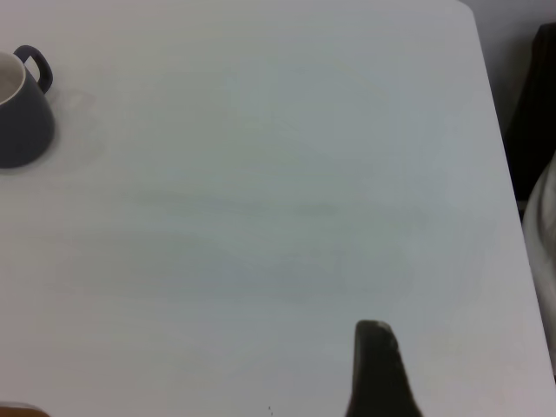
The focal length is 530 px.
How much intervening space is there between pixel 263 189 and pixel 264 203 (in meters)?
0.016

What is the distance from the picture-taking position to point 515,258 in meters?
0.500

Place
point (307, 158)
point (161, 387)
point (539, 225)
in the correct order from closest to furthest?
1. point (161, 387)
2. point (307, 158)
3. point (539, 225)

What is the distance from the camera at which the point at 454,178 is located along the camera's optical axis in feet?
1.770

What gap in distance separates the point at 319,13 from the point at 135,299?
408 mm

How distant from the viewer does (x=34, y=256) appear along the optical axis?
1.606 ft

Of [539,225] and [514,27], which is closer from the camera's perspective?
[539,225]

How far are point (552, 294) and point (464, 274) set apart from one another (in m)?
0.145

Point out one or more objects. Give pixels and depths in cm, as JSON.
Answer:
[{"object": "grey cup", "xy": [17, 113], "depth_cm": 48.0}]

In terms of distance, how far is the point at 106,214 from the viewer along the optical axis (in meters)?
0.512

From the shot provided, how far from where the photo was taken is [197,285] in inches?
18.88

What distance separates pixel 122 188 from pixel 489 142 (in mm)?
382

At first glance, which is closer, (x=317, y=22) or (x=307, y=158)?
(x=307, y=158)

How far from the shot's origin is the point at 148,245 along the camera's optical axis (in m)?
0.497

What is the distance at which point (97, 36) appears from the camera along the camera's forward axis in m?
0.622

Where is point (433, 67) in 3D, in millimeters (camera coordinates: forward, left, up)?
(612, -184, 168)

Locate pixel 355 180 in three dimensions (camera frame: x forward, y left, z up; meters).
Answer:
(0.535, -0.084, 0.033)

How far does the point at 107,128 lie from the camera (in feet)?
1.836
